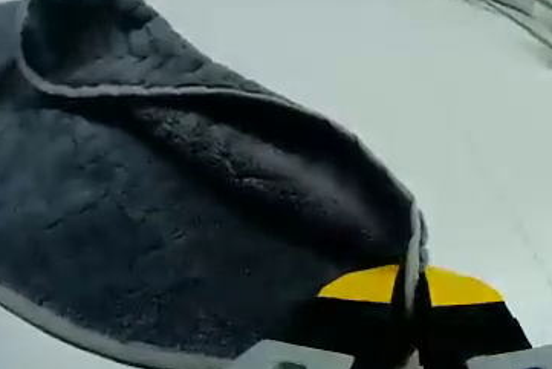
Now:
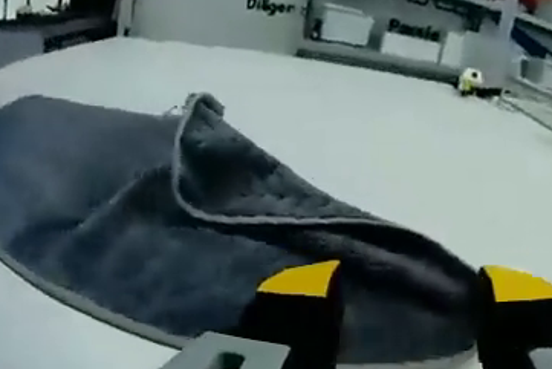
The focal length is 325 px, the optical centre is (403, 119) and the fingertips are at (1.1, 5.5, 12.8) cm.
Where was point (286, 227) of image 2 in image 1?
[129, 100]
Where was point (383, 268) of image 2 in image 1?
[259, 183]
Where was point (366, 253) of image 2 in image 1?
[229, 151]
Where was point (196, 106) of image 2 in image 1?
out of view
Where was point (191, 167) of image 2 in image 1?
[44, 19]
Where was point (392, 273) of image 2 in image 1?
[274, 192]
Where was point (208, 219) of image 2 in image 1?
[52, 93]
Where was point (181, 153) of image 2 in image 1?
out of view
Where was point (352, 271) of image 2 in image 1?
[208, 184]
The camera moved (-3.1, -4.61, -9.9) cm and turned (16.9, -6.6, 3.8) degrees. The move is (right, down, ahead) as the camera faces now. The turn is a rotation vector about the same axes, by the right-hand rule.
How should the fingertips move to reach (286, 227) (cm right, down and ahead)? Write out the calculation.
Match in image 1: (129, 100)
Lens distortion: too large to triangulate
Depth: about 22.9 cm
Right of the camera: about -9.0 cm
Down from the camera: about 8.3 cm
Offset = (right, down, depth) - fingertips = (-9.0, 8.3, 22.9) - (1.1, 5.5, 12.8) = (-10.1, 2.8, 10.1) cm
Is that point where the fingertips would close? no
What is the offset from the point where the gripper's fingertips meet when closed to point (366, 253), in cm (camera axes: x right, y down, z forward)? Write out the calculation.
Match in image 1: (229, 151)
Lens distortion: too large to triangulate
Depth: about 22.4 cm
Right of the camera: about -2.7 cm
Down from the camera: about 9.9 cm
Offset = (right, down, depth) - fingertips = (-2.7, 9.9, 22.4) - (1.1, 5.5, 12.8) = (-3.8, 4.4, 9.6) cm
Is that point where the fingertips would close? no
